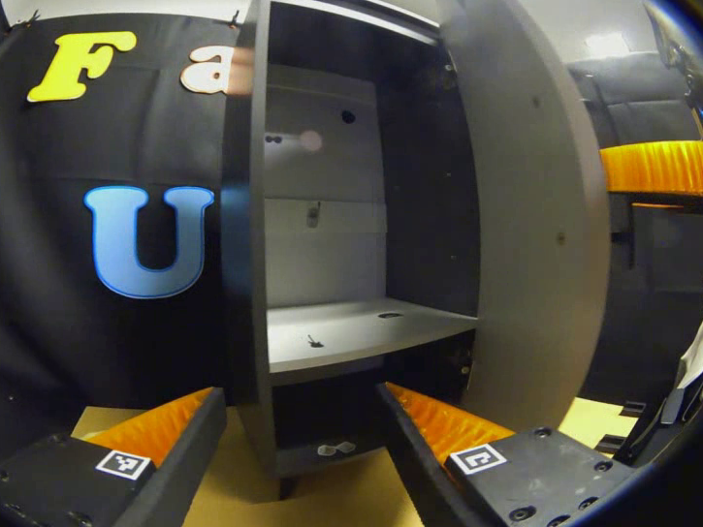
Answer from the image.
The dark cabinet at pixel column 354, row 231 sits 0.70 m from the camera.
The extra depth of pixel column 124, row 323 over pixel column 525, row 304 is 0.15 m.
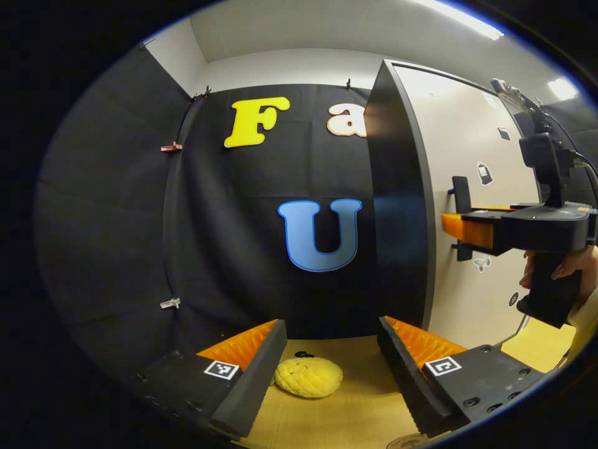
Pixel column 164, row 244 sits 0.73 m from the camera.
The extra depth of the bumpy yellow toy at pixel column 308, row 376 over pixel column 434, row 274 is 0.10 m.
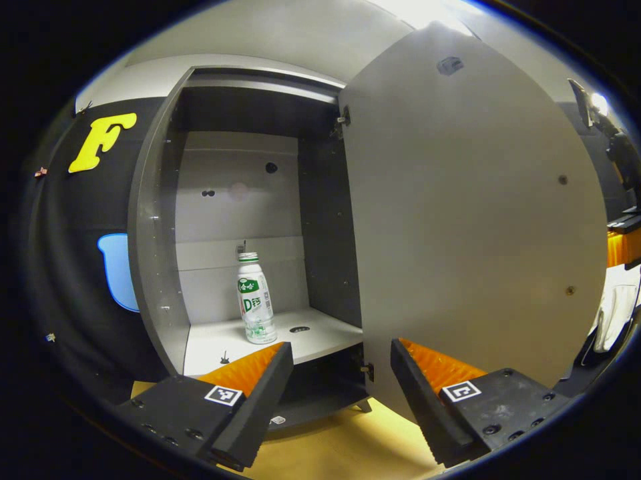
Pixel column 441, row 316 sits 0.24 m from the camera.
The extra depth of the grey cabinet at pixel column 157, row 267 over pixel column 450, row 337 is 0.05 m.
